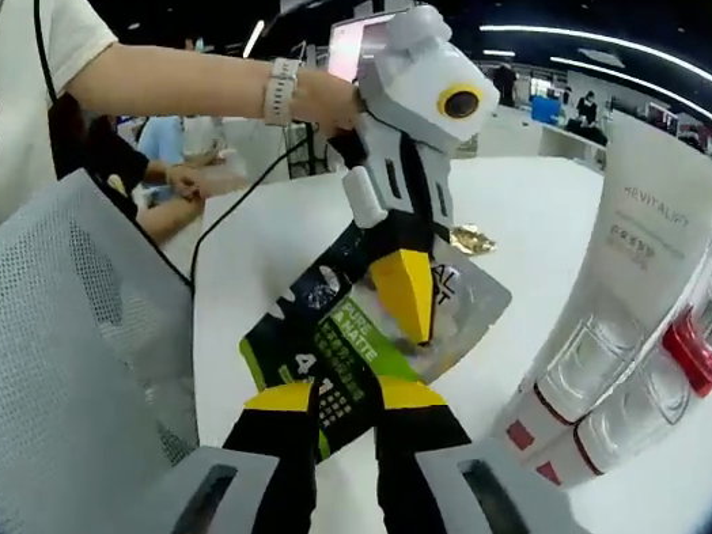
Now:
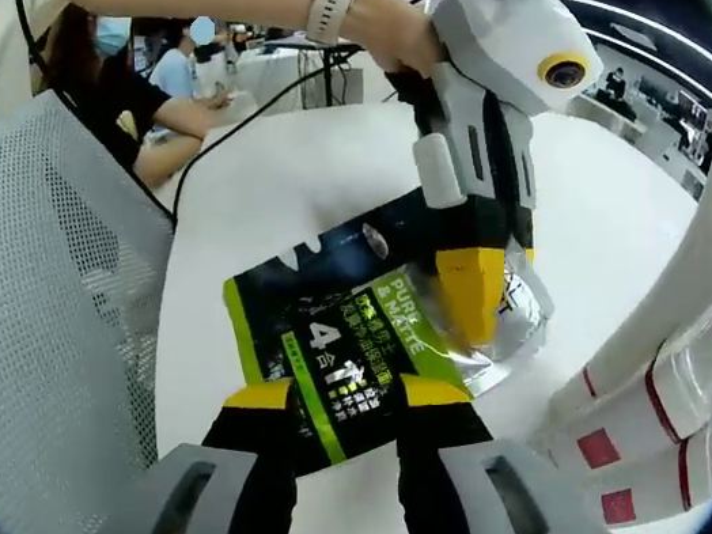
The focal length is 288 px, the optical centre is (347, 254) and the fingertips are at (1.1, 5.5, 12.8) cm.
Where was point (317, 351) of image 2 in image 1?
[303, 375]
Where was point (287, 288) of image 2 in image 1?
[276, 332]
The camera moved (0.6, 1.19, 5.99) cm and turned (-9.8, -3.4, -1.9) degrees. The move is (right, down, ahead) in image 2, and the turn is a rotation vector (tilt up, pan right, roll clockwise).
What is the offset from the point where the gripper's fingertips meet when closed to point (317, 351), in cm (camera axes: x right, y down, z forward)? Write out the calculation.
Match in image 1: (303, 375)
Lens distortion: too large to triangulate
Estimated depth ≈ 13.4 cm
Right of the camera ≈ -1.5 cm
Down from the camera ≈ 4.7 cm
From the fingertips = (right, down, depth) - fingertips = (-1.5, 4.7, 13.4) - (1.1, 5.5, 12.8) = (-2.6, -0.8, 0.6) cm
Would the fingertips close on that exact spot? maybe
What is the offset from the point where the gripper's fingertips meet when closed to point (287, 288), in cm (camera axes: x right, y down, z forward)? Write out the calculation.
Match in image 1: (276, 332)
Lens distortion: too large to triangulate
Estimated depth ≈ 16.0 cm
Right of the camera = (x - centre x) * depth / focal length = (287 - 347) * 16.0 / 288 = -3.3 cm
Down from the camera = (y - centre y) * depth / focal length = (288 - 254) * 16.0 / 288 = 1.9 cm
From the fingertips = (right, down, depth) - fingertips = (-3.3, 1.9, 16.0) - (1.1, 5.5, 12.8) = (-4.4, -3.6, 3.2) cm
Would the fingertips close on that exact spot? no
